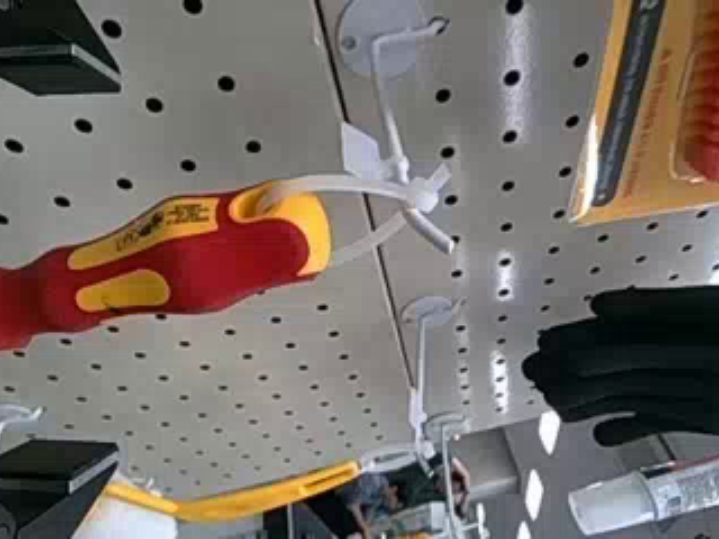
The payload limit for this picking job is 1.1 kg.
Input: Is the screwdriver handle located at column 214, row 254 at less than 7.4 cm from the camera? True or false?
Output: false
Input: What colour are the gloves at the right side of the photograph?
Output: The gloves are black.
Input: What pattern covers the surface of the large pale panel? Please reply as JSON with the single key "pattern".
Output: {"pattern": "rows of small dark round holes"}
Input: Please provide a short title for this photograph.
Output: Tools Hanging on a Pegboard Display
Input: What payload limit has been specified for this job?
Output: 1.1 kg
